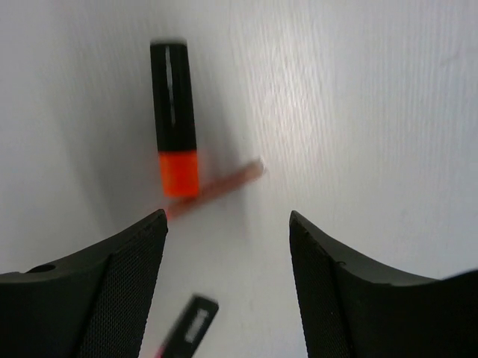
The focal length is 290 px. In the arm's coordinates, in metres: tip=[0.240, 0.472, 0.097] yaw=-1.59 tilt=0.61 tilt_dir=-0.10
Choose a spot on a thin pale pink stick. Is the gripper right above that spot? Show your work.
Thin pale pink stick: at (252, 171)
Spot straight below the gripper: (225, 177)
Error right in the image ≈ 0.021 m
Error up in the image ≈ 0.006 m
Image right, in the arm's axes = (cos(yaw), sin(yaw)) = (cos(-1.59), sin(-1.59)) = (-0.019, -1.000)
Image up, in the arm's axes = (-sin(yaw), cos(yaw)) = (1.000, -0.019)
Move = error right · image right + error up · image up = 0.021 · (-0.019, -1.000) + 0.006 · (1.000, -0.019) = (0.006, -0.021) m
New position = tip + move = (0.240, 0.472) + (0.006, -0.021) = (0.246, 0.451) m
Length of the move = √(0.006² + (-0.021)²) = 0.022 m
Lined up (within 0.02 m)? 0.022 ≥ 0.02, so no
